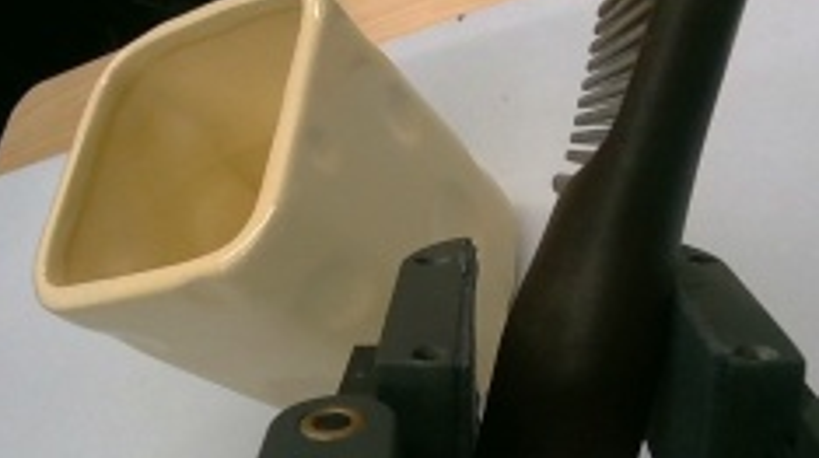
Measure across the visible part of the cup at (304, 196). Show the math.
Physical size ≈ 9.8 cm
Opposite edges: (232, 385), (365, 39)
Size in the image = √((365 - 232)² + (385 - 39)²) = 371 px
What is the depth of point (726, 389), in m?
0.076
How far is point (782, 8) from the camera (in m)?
0.251
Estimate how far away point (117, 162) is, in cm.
20.8
